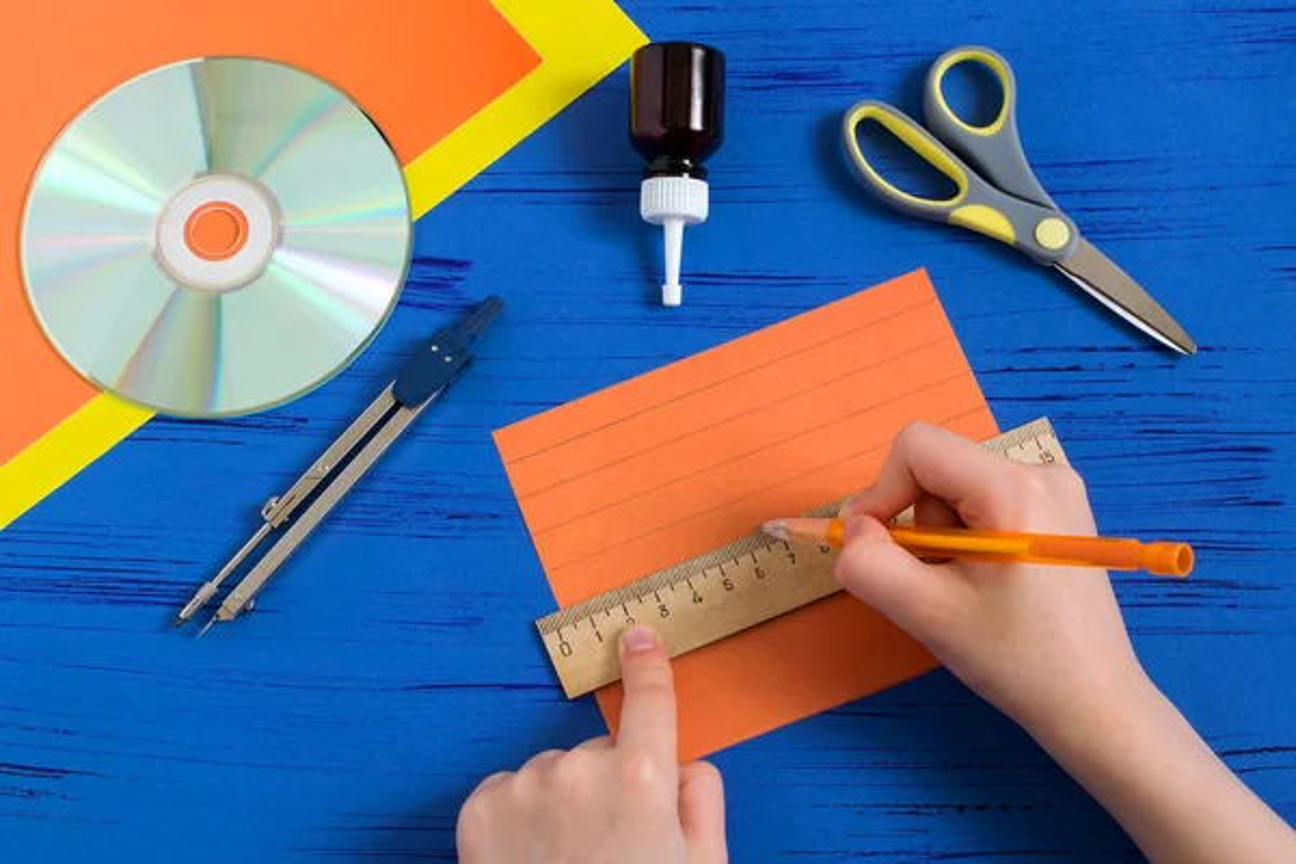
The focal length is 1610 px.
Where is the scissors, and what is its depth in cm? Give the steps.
Position in the image: (999, 193)
Endpoints: (860, 102), (1193, 353)
Apparent size = √((1193 - 860)² + (353 - 102)²) = 417 px
Real size ≈ 12.8 cm
Depth = focal length · real size / apparent size = 1610 · 12.8 / 417 = 49.4 cm
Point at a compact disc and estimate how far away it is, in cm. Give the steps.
Position in the image: (217, 236)
Endpoints: (27, 288), (402, 184)
Apparent size = √((402 - 27)² + (288 - 184)²) = 389 px
Real size ≈ 11.9 cm
Depth = focal length · real size / apparent size = 1610 · 11.9 / 389 = 49.3 cm
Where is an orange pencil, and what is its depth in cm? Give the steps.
Position in the image: (999, 545)
Endpoints: (761, 528), (1189, 562)
Apparent size = √((1189 - 761)² + (562 - 528)²) = 429 px
Real size ≈ 10.9 cm
Depth = focal length · real size / apparent size = 1610 · 10.9 / 429 = 40.9 cm
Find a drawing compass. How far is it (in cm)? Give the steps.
Position in the image: (344, 465)
Endpoints: (180, 625), (500, 301)
Apparent size = √((500 - 180)² + (625 - 301)²) = 455 px
Real size ≈ 13.7 cm
Depth = focal length · real size / apparent size = 1610 · 13.7 / 455 = 48.5 cm
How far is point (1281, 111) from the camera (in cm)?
50.6
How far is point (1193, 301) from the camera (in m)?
0.50
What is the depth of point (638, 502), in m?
0.49
